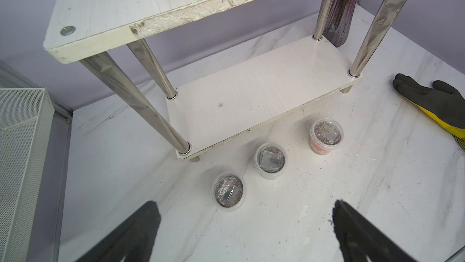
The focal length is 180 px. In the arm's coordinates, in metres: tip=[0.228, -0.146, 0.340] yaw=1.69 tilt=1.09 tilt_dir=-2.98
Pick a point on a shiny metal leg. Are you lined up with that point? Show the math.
Shiny metal leg: at (99, 63)
Where the gripper would land, going straight down: (261, 238)
Error right in the image ~ -0.151 m
Error up in the image ~ 0.127 m
Image right, in the arm's axes = (cos(yaw), sin(yaw)) = (cos(1.69), sin(1.69)) = (-0.119, 0.993)
Image up, in the arm's axes = (-sin(yaw), cos(yaw)) = (-0.993, -0.119)
Move = error right * image right + error up * image up = -0.151 * (-0.119, 0.993) + 0.127 * (-0.993, -0.119) = (-0.108, -0.165) m
Target = tip + move = (0.228, -0.146) + (-0.108, -0.165) = (0.120, -0.311) m
Distance to move = sqrt((-0.108)**2 + (-0.165)**2) = 0.197 m
Lined up (within 0.02 m)? 0.197 >= 0.02, so no
